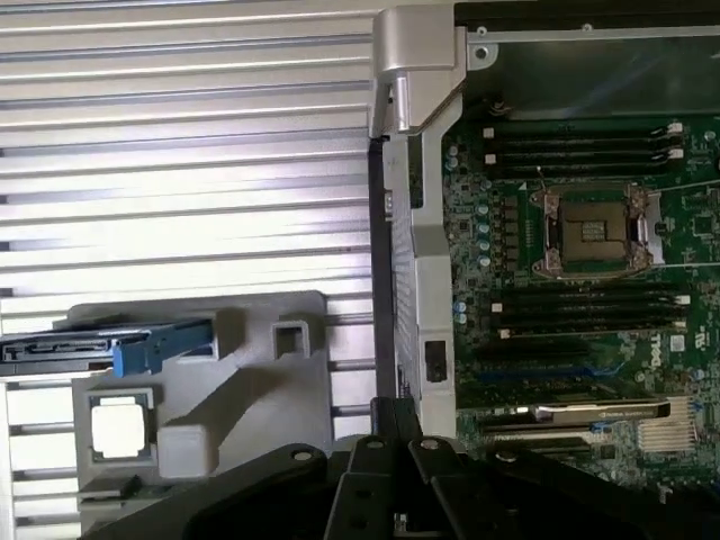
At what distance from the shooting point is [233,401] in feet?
0.990

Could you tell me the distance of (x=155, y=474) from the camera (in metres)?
0.370

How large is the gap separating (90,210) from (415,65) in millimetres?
309

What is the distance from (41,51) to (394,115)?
34.8 cm

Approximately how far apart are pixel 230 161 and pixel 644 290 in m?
0.357

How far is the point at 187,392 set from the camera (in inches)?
14.59

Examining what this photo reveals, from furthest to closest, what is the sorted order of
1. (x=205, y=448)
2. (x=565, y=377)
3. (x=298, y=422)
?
1. (x=298, y=422)
2. (x=565, y=377)
3. (x=205, y=448)

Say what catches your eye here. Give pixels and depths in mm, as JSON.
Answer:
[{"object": "disk", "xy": [80, 350], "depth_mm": 223}]

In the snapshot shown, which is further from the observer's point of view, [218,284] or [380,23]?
[218,284]

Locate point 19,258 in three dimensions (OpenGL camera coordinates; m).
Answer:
(-0.292, 0.015, -0.377)

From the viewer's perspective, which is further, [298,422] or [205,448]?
[298,422]

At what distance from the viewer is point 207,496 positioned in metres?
0.084

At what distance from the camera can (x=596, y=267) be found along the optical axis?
0.359 metres

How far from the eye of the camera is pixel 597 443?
36.3 cm

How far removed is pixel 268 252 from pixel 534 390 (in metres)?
0.235

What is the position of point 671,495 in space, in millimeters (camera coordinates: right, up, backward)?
(259, -183, -364)

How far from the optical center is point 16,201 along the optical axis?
1.237 feet

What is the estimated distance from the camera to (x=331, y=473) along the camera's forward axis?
103 mm
